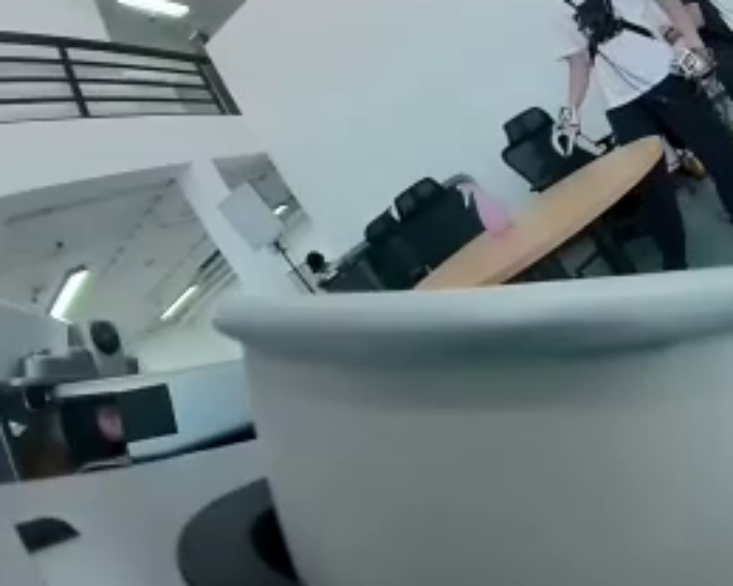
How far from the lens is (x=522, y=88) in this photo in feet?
9.268

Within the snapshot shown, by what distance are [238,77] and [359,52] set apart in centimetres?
129.1

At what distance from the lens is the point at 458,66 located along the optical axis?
9.825 ft

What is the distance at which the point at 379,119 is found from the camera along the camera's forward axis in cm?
342.8

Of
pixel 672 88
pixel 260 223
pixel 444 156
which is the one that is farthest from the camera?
pixel 444 156

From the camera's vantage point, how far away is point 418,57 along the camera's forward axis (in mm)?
3110

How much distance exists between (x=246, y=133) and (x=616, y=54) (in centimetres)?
347.3

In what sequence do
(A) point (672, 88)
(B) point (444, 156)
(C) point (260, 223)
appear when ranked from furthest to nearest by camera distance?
(B) point (444, 156)
(C) point (260, 223)
(A) point (672, 88)

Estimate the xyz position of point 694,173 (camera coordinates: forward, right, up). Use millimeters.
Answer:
(2257, 2208, 816)

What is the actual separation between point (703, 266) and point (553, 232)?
4.095 ft

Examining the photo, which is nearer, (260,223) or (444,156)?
(260,223)

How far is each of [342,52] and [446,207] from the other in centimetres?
175.2

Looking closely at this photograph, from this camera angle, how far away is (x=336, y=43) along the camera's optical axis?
337.1cm

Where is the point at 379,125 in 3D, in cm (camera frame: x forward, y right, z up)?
(344.3, 4.4, 135.4)

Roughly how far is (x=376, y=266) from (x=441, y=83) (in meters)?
1.502

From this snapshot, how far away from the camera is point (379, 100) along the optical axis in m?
3.372

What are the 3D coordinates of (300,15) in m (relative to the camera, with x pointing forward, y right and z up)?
(3.425, -0.730, 2.304)

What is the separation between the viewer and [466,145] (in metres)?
3.164

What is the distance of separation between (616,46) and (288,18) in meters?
3.141

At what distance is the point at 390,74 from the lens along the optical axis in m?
3.259

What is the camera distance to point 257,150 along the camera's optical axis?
403.5 centimetres

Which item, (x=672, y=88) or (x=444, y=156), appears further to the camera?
(x=444, y=156)
